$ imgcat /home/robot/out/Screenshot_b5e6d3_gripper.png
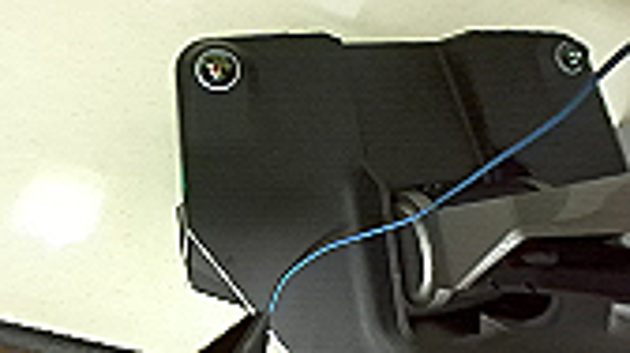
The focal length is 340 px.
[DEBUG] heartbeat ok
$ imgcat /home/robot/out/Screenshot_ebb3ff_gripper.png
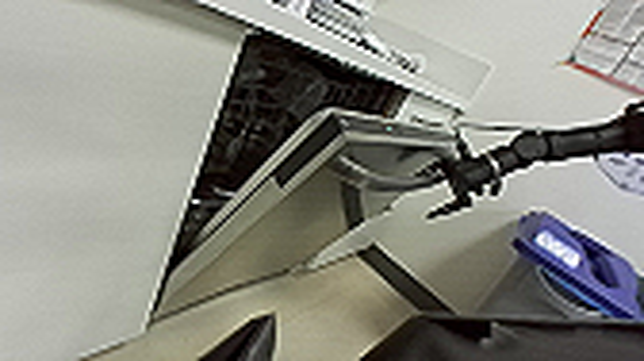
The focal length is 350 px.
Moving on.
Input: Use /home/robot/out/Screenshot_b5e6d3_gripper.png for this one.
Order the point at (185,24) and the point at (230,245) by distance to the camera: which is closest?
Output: point at (230,245)
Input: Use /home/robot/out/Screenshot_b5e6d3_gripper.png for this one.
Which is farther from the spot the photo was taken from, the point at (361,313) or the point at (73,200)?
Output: point at (73,200)
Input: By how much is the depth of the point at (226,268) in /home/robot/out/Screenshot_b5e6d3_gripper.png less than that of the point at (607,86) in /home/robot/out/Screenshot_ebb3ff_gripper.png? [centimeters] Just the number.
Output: 78
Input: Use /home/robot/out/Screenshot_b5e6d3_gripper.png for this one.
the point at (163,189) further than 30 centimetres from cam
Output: Yes
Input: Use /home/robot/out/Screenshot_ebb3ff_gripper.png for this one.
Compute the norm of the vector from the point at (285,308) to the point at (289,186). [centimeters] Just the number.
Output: 84
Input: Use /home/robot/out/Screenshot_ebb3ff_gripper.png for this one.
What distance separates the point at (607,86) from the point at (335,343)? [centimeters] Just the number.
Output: 125
